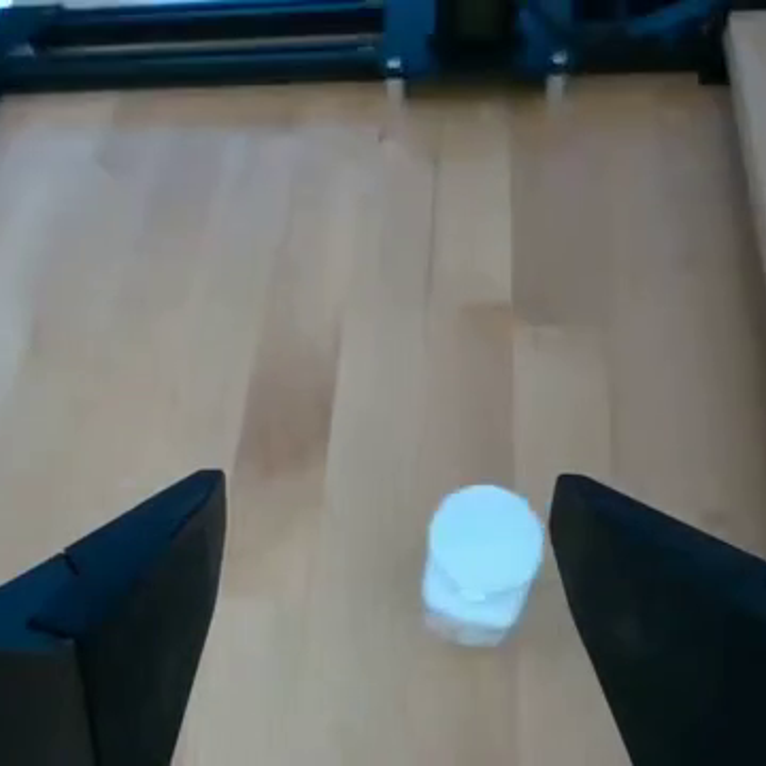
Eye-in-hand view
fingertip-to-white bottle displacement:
Right by 0.044 m, then down by 0.074 m, then forward by 0.112 m.
